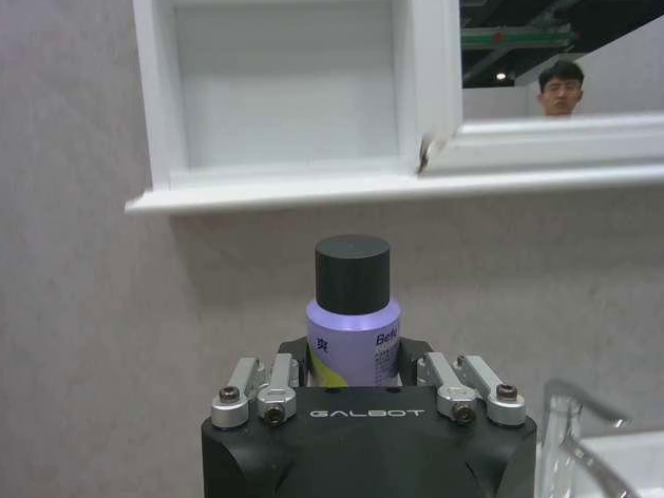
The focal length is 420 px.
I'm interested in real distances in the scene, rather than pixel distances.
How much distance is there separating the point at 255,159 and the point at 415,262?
23.8 centimetres

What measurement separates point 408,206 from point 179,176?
0.273m

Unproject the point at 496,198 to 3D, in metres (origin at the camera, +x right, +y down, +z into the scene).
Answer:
(0.212, -0.065, 0.535)

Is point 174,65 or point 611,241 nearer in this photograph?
point 174,65

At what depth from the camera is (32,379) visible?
520mm

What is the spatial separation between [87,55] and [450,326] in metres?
0.555

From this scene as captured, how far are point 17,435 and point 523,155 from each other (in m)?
0.692

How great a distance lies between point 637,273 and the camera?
1.842ft

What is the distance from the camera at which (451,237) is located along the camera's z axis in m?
0.536

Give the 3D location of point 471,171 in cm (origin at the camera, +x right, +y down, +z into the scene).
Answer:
(14.1, -7.9, 42.2)

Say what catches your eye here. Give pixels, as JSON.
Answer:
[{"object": "shampoo", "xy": [352, 325]}]

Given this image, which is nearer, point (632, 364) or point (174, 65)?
point (174, 65)

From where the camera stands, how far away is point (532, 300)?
1.816 feet

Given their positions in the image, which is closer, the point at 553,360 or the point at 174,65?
the point at 174,65

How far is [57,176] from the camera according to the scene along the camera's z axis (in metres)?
0.497

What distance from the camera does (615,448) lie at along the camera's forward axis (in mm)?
568

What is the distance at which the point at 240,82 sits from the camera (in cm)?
50.1

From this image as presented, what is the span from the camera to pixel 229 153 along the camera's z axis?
508 mm
